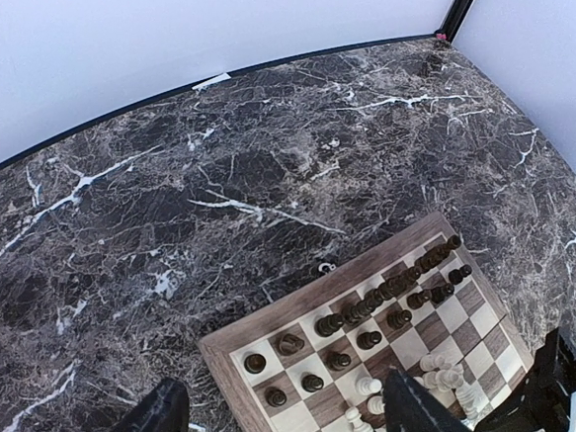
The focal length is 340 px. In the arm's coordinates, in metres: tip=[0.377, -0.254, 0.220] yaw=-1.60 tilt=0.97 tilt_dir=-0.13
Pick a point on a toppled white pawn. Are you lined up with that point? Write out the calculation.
Toppled white pawn: pixel (368, 386)
Going straight down, the gripper lands at: (254, 397)
Error right in the image ≈ 0.092 m
Error up in the image ≈ 0.006 m
Image right, in the arm's axes = (cos(yaw), sin(yaw)) = (cos(-1.60), sin(-1.60)) = (-0.029, -1.000)
Image up, in the arm's axes = (-sin(yaw), cos(yaw)) = (1.000, -0.029)
Move = error right · image right + error up · image up = 0.092 · (-0.029, -1.000) + 0.006 · (1.000, -0.029) = (0.003, -0.092) m
Target = tip + move = (0.377, -0.254) + (0.003, -0.092) = (0.380, -0.346) m
Length of the move = √(0.003² + (-0.092)²) = 0.092 m
Lined up (within 0.02 m)? 0.092 ≥ 0.02, so no
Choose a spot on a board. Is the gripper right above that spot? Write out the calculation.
Board: pixel (468, 328)
Going straight down, the gripper lands at: (254, 397)
Error right in the image ≈ 0.212 m
Error up in the image ≈ 0.048 m
Image right, in the arm's axes = (cos(yaw), sin(yaw)) = (cos(-1.60), sin(-1.60)) = (-0.029, -1.000)
Image up, in the arm's axes = (-sin(yaw), cos(yaw)) = (1.000, -0.029)
Move = error right · image right + error up · image up = 0.212 · (-0.029, -1.000) + 0.048 · (1.000, -0.029) = (0.042, -0.213) m
Target = tip + move = (0.377, -0.254) + (0.042, -0.213) = (0.419, -0.467) m
Length of the move = √(0.042² + (-0.213)²) = 0.217 m
Lined up (within 0.02 m)? 0.217 ≥ 0.02, so no
